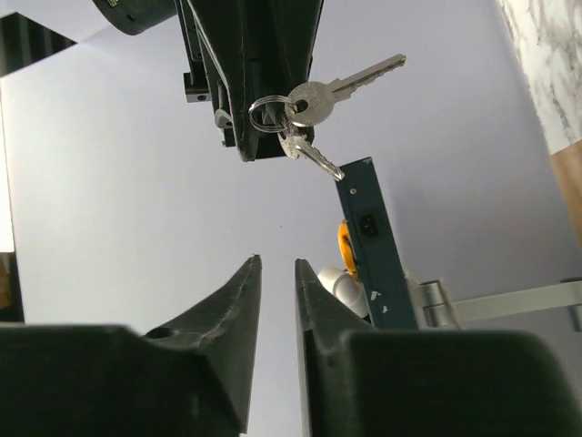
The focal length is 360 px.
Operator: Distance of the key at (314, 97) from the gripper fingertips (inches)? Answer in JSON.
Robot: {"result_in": 2.7}
